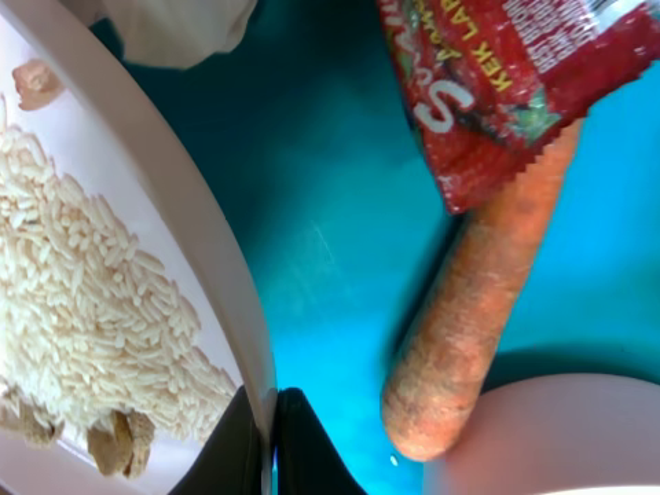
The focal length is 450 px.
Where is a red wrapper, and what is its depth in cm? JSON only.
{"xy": [509, 63], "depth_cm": 9.1}
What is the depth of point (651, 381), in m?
0.149
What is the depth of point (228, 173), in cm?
13.1
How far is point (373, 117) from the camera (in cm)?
11.5
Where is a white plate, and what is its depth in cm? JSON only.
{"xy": [173, 227], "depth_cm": 7.0}
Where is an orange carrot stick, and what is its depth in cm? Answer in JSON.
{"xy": [436, 380], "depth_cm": 13.0}
